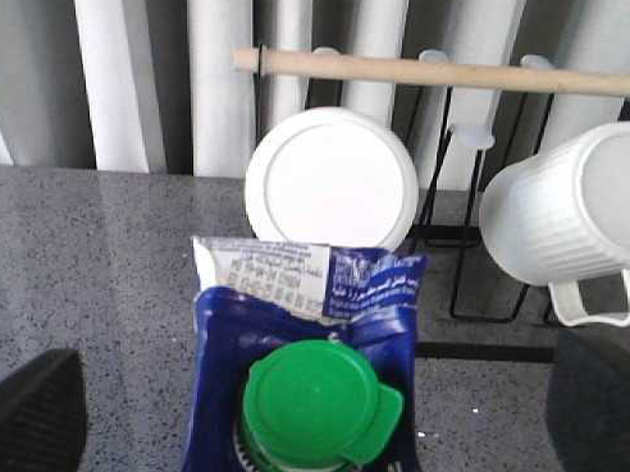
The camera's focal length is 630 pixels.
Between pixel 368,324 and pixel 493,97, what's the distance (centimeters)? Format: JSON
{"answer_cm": 34.3}

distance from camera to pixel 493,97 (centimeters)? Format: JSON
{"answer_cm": 46.2}

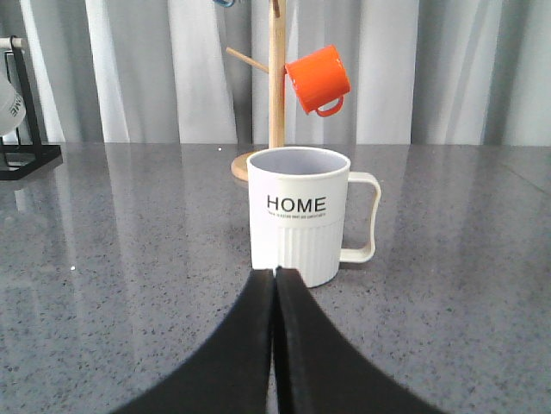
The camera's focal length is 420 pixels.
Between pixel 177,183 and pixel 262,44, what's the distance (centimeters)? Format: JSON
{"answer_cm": 28.5}

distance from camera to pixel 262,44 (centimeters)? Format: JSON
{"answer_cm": 69.6}

